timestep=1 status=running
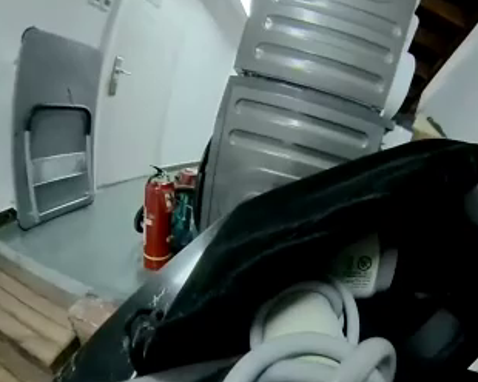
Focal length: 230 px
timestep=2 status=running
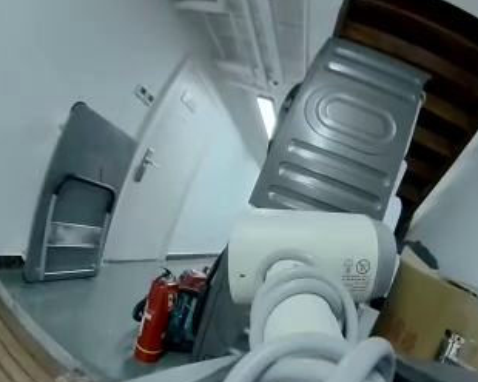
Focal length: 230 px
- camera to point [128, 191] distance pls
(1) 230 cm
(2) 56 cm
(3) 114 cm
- (1) 230 cm
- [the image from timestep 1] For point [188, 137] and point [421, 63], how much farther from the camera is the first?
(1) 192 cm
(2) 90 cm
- (1) 192 cm
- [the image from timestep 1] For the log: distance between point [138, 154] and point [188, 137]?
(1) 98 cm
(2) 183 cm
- (1) 98 cm
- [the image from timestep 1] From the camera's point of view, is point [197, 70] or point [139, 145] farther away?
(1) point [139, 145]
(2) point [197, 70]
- (2) point [197, 70]
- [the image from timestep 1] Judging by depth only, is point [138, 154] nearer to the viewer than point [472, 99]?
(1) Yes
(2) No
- (2) No
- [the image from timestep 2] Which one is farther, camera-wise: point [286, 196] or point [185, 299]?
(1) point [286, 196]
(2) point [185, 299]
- (2) point [185, 299]
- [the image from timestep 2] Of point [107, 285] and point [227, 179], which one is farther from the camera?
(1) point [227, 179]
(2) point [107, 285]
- (1) point [227, 179]
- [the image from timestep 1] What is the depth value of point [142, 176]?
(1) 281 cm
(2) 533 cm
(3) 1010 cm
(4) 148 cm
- (1) 281 cm
